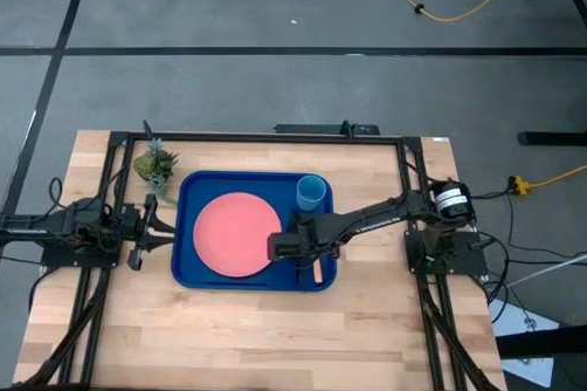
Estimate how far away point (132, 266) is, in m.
0.828
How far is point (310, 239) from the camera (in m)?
0.832
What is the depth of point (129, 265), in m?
0.823
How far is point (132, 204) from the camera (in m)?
0.833
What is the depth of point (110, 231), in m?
0.862
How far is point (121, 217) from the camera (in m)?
0.871
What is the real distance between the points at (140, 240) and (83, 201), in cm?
14.9
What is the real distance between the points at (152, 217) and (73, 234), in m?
0.178
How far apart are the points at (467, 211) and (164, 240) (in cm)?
63.3
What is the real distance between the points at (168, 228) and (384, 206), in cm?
48.7
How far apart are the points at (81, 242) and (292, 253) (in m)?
0.514
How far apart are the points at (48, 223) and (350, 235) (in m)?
0.685
